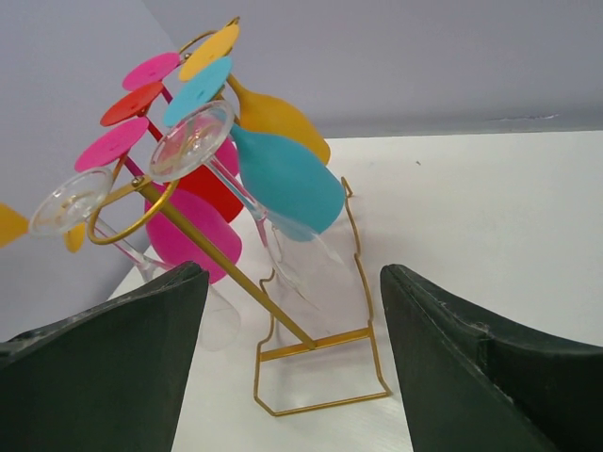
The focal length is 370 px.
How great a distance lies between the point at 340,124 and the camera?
0.794 meters

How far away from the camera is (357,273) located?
0.535 metres

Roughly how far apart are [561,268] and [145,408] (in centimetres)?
46.9

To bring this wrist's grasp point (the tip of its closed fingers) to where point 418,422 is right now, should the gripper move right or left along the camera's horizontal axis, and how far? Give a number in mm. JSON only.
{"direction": "right", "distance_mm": 37}

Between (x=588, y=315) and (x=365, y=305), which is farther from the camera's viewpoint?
(x=365, y=305)

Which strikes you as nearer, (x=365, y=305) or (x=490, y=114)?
(x=365, y=305)

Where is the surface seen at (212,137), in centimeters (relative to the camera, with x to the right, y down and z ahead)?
(-5.2, -5.2, 22.3)

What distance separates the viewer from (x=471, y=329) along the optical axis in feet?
0.259

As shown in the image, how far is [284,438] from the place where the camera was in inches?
16.95

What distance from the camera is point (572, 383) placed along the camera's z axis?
0.049 meters

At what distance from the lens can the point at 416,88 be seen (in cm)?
63.6

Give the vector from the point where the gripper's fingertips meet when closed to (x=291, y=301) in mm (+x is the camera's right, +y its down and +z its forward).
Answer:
(-9, 99, 404)

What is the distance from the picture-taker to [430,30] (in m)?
0.547

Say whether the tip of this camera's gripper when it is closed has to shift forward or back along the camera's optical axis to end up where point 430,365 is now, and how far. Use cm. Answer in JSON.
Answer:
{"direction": "back", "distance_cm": 5.3}

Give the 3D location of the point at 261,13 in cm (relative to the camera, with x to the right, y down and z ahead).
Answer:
(-6.8, -37.8, 66.1)

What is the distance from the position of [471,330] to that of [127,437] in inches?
3.15

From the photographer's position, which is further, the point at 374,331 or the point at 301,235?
the point at 374,331

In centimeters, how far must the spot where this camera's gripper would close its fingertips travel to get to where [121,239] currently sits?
13.2

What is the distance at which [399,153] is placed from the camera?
0.664 meters

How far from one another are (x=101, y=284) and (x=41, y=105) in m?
0.364

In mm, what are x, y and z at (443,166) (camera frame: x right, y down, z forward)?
(234, -93, 597)

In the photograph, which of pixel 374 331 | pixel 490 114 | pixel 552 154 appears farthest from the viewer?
pixel 490 114

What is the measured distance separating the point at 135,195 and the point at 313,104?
435 millimetres

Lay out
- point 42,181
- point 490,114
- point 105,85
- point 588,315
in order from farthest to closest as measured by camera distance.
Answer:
point 105,85
point 42,181
point 490,114
point 588,315

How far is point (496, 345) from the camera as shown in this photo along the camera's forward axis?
66 mm

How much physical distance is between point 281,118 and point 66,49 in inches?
21.18

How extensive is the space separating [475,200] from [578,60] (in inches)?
8.75
